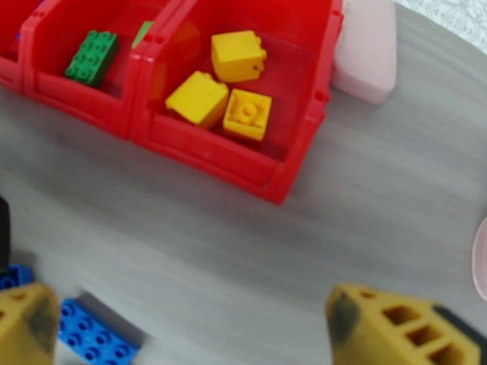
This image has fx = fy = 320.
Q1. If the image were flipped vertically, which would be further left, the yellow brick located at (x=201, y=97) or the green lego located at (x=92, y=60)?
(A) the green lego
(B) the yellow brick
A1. (A)

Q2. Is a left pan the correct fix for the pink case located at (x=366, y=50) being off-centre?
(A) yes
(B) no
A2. (B)

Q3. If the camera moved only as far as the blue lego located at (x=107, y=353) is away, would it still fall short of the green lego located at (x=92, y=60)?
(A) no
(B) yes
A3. (B)

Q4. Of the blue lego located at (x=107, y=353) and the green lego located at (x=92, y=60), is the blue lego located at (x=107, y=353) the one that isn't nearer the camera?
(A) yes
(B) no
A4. (B)

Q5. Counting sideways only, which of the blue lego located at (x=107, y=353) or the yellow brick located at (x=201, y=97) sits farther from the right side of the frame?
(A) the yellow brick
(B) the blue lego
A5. (B)

